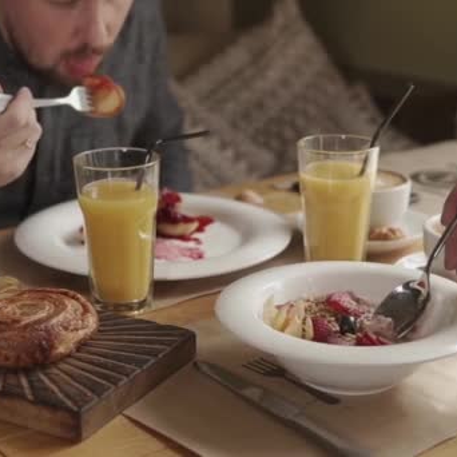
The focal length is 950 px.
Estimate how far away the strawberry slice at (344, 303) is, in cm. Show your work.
Opposite edges: (325, 301), (360, 304)
True span ≈ 3.9 cm
Span in pixels = √((360 − 325)² + (304 − 301)²) = 35 px
Depth = focal length × true span ÷ span in pixels = 950 × 3.9 ÷ 35 = 105.9 cm
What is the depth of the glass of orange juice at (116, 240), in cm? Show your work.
Opposite edges: (118, 147), (118, 311)
True span ≈ 20.3 cm
Span in pixels = 311 − 147 = 164 px
Depth = focal length × true span ÷ span in pixels = 950 × 20.3 ÷ 164 = 117.6 cm
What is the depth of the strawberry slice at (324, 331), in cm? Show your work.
Opposite edges: (322, 317), (322, 342)
True span ≈ 2.6 cm
Span in pixels = 342 − 317 = 25 px
Depth = focal length × true span ÷ span in pixels = 950 × 2.6 ÷ 25 = 98.8 cm
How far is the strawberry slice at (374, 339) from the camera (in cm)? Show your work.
Opposite edges: (355, 341), (390, 342)
True span ≈ 3.5 cm
Span in pixels = √((390 − 355)² + (342 − 341)²) = 35 px
Depth = focal length × true span ÷ span in pixels = 950 × 3.5 ÷ 35 = 95.0 cm
